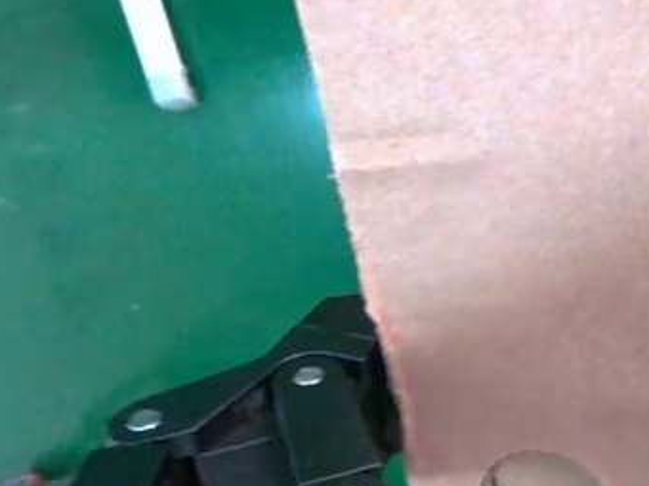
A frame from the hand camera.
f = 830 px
the spot at pixel [361, 178] depth value	0.127 m.
the spot at pixel [523, 250] range from camera	0.120 m.
depth at the spot at pixel [531, 326]	0.124 m.
